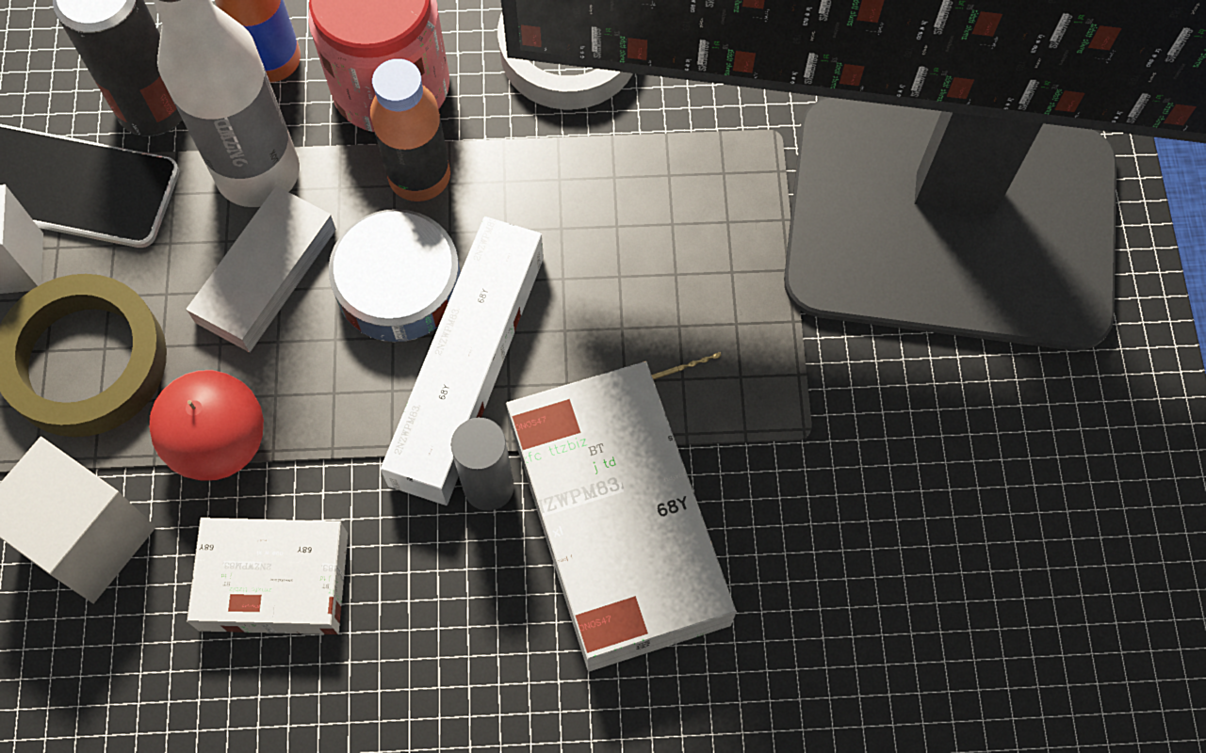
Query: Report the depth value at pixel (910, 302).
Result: 0.969 m
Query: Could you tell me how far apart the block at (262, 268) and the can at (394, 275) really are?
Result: 0.091 m
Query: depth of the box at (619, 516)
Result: 0.882 m
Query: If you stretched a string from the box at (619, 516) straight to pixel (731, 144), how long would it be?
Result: 0.298 m
